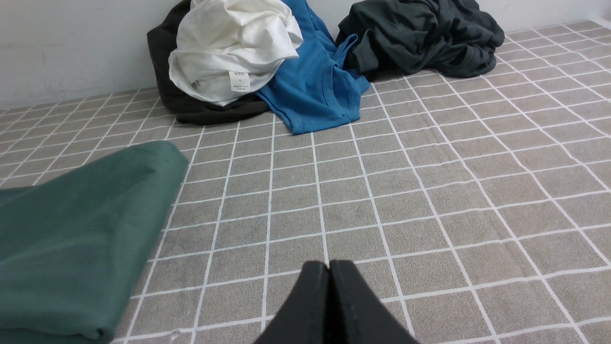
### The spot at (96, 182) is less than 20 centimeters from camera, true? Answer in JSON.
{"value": false}

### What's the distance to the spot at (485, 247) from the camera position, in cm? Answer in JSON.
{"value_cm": 33.5}

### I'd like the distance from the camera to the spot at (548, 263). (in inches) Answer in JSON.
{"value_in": 12.4}

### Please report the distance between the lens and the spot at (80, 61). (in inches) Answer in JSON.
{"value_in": 29.2}

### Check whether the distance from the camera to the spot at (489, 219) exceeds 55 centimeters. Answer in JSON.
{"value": false}

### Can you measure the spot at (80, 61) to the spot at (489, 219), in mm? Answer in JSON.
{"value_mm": 704}

